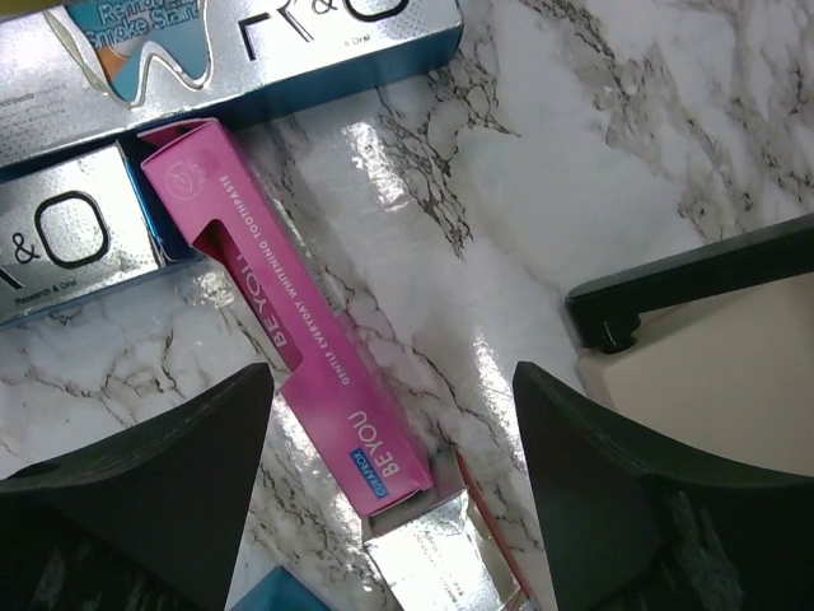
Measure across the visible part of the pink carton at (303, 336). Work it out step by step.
Actual size: about 16.3 cm
Edge pixels: (171, 125), (404, 498)
Apparent size = sqrt((404 - 171)^2 + (498 - 125)^2) = 440 px
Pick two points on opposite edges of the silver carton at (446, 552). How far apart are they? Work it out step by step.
Actual size: about 4.7 cm
Edge pixels: (388, 583), (495, 527)
Apparent size = sqrt((495 - 388)^2 + (583 - 527)^2) = 121 px
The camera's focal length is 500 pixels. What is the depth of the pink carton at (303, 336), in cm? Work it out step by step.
Depth = focal length * actual size / apparent size = 500 * 16.3 / 440 = 18.5 cm
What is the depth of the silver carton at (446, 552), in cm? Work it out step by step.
Depth = focal length * actual size / apparent size = 500 * 4.7 / 121 = 19.4 cm
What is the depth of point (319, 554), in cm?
23.5
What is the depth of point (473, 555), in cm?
19.2
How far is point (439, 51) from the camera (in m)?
0.190
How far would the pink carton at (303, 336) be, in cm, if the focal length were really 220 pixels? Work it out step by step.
Depth = focal length * actual size / apparent size = 220 * 16.3 / 440 = 8.2 cm
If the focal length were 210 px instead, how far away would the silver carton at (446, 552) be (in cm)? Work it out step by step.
Depth = focal length * actual size / apparent size = 210 * 4.7 / 121 = 8.2 cm
